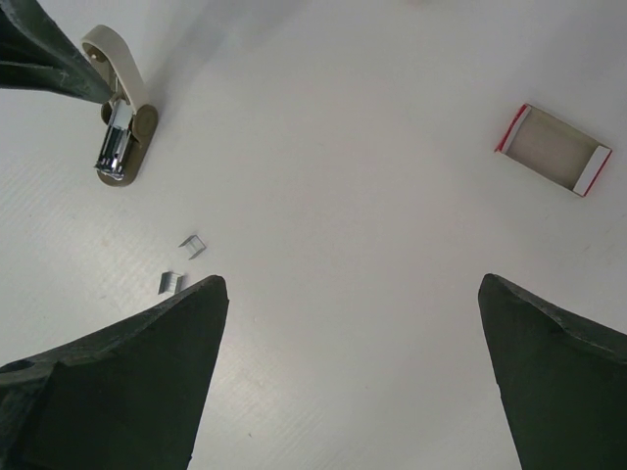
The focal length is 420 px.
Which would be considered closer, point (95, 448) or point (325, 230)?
point (95, 448)

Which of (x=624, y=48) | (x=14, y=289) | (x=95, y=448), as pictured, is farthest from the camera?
(x=14, y=289)

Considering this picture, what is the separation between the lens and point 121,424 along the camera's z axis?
0.086 metres

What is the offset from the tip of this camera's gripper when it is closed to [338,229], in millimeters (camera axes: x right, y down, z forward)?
(5, -21, 155)

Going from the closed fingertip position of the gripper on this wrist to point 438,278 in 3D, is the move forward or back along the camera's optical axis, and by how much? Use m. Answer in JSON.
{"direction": "forward", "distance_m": 0.144}

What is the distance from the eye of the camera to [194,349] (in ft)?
0.400

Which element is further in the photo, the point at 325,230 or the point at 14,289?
the point at 14,289

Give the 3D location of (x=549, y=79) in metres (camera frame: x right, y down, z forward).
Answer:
(0.164, -0.108, 0.275)

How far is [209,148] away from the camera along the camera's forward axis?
318mm

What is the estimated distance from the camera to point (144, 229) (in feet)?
1.076

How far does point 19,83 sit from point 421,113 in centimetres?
23.0

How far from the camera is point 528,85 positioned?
278 mm

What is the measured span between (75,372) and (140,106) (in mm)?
268

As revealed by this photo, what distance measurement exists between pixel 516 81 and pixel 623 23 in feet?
0.268

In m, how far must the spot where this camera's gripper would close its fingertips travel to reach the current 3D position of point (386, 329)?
0.165

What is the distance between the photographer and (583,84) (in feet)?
0.891

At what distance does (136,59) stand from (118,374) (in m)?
0.302

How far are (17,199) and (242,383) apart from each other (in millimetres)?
222

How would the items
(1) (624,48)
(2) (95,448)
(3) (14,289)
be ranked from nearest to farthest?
(2) (95,448) → (1) (624,48) → (3) (14,289)

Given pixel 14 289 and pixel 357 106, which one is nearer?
pixel 357 106

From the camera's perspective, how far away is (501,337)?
12.2 cm

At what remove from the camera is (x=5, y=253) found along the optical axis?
1.140 ft

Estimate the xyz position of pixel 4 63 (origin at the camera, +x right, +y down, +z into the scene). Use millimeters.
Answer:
(-139, -78, 205)

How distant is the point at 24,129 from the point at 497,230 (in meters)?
0.360

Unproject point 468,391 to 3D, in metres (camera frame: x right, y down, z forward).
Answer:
(0.112, 0.113, 0.292)

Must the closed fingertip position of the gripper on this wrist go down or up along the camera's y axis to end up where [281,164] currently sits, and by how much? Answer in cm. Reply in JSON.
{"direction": "up", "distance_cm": 6.8}

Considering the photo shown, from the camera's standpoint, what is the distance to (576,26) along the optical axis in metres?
0.271
